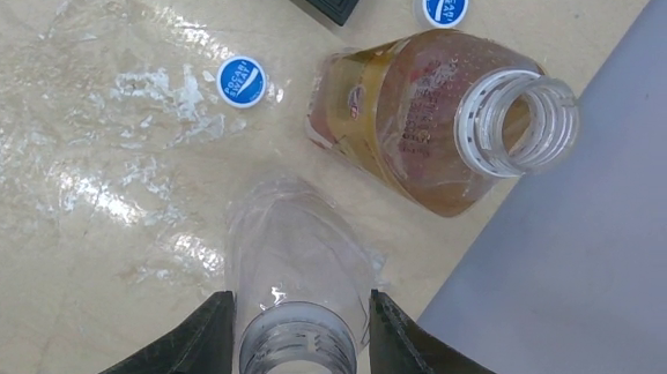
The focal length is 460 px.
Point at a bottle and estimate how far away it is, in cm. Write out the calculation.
Position in the image: (444, 113)
Edges: (400, 193), (484, 39)
Size in pixels = √((484 − 400)² + (193 − 39)²) = 175 px
Real size ≈ 5.7 cm
Distance from the camera = focal length × real size / size in pixels = 460 × 5.7 / 175 = 15.0 cm
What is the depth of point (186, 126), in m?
0.278
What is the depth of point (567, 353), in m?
0.261
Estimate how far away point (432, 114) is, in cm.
14.4
